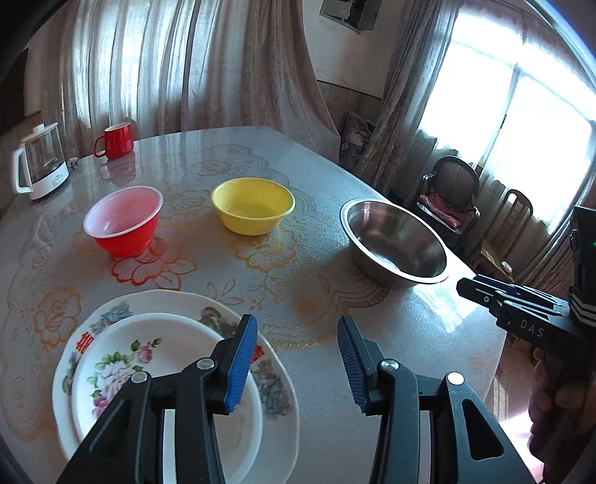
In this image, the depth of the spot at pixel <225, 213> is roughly 0.9 ft.
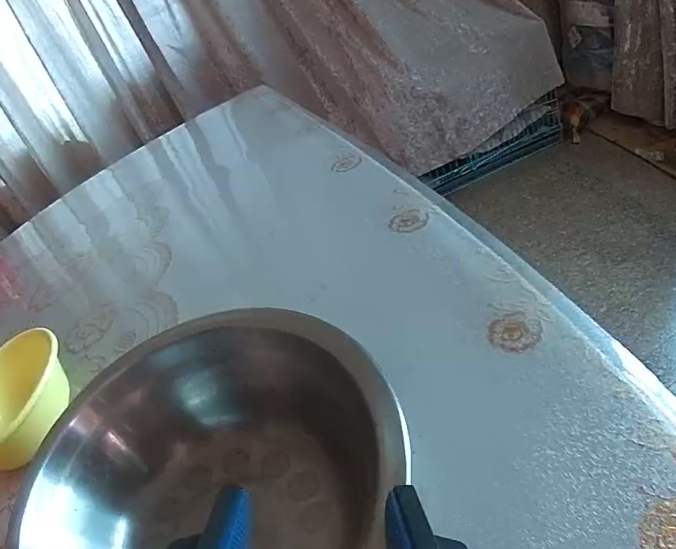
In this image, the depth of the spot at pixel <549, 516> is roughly 0.5 ft.
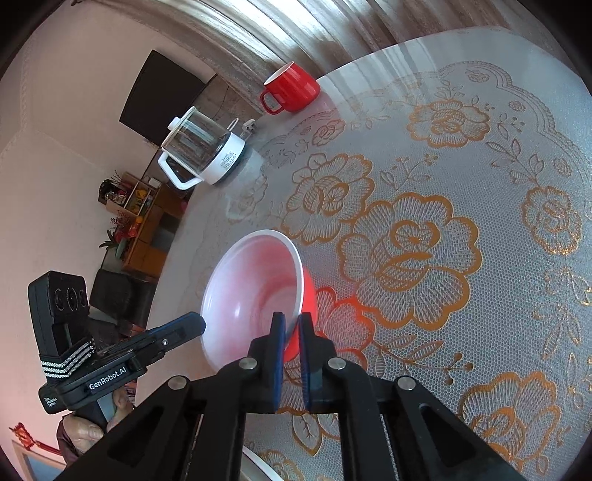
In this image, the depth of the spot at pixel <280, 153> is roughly 1.1 ft.
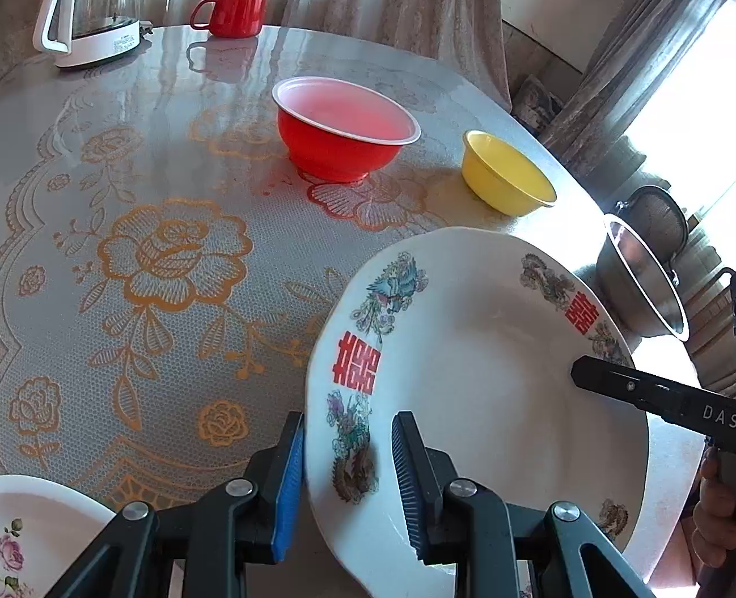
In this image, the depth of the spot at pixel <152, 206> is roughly 0.6 ft.
